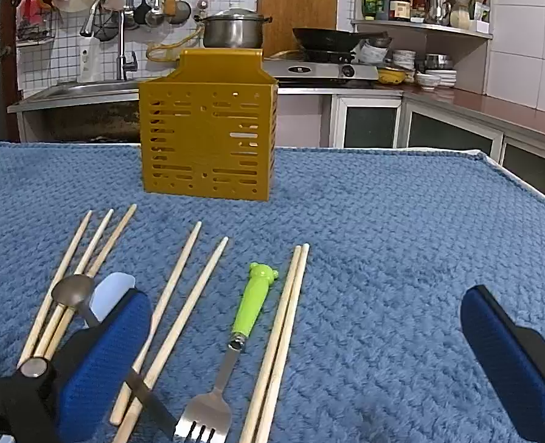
Question: From this vantage point, how far off is the spot at (431, 363)? Use centimeters. Answer in JSON.
Answer: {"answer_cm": 21}

Question: What's the distance between the spot at (101, 27) and the spot at (431, 363)? Use centimeters. Answer in JSON.
Answer: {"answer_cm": 177}

Question: Tell which is farther away: the spot at (101, 27) or the spot at (364, 278). Answer in JSON.
Answer: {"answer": "spot at (101, 27)"}

